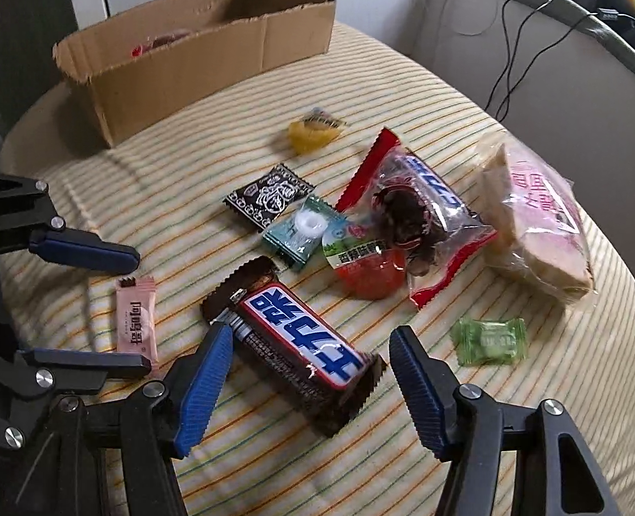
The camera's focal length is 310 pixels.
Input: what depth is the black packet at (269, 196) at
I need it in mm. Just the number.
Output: 162
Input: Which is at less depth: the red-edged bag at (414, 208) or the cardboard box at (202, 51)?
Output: red-edged bag
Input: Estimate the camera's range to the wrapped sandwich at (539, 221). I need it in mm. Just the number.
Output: 148
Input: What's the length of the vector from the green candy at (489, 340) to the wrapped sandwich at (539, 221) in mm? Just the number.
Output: 77
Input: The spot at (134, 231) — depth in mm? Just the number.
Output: 152
